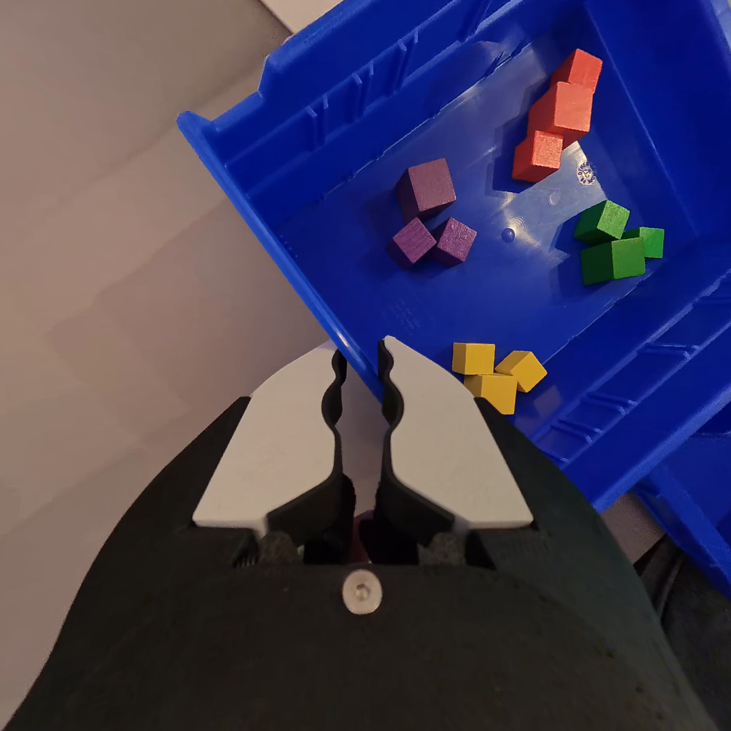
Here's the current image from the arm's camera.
The spot at (682, 510) is at a depth of 167 mm.
The spot at (387, 537) appears at a camera distance of 223 mm.
Between the spot at (393, 350) and the spot at (180, 195), the greater distance from the camera belongs to the spot at (180, 195).
As the crow flies, the spot at (393, 350) to the spot at (145, 423) is 173 mm.
The estimated distance from the spot at (180, 195) to the spot at (387, 537) is 253 mm.
From the camera's viewpoint, the farther of the spot at (574, 456) and the spot at (566, 14) is the spot at (566, 14).
